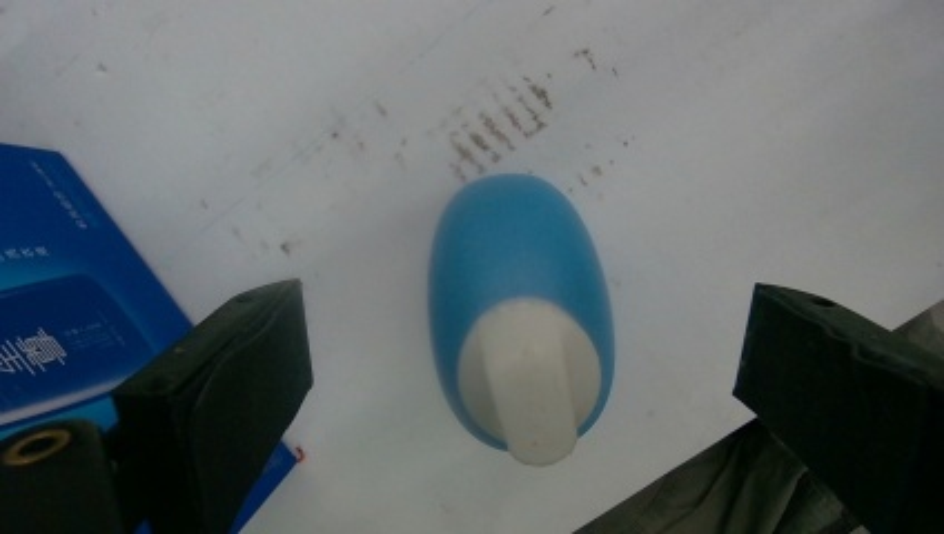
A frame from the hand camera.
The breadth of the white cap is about 33 millimeters.
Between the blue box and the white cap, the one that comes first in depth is the white cap.
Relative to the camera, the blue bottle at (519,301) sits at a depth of 117 millimeters.
